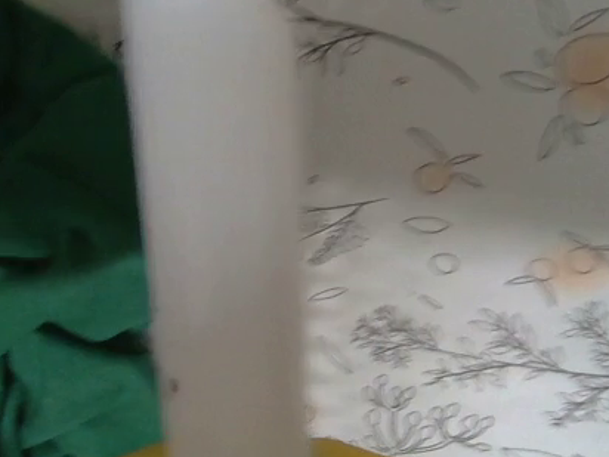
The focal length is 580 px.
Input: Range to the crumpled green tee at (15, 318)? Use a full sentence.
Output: Relative to the camera, the crumpled green tee at (15, 318) sits at a depth of 6.8 inches.
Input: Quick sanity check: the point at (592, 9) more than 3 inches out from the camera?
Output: Yes
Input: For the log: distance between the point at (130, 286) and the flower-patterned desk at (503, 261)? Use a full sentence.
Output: The flower-patterned desk at (503, 261) lies at a distance from the point at (130, 286) of about 4.1 inches.
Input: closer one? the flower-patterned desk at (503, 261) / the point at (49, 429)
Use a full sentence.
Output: When the flower-patterned desk at (503, 261) and the point at (49, 429) are compared by distance to the camera, the closer is the flower-patterned desk at (503, 261).
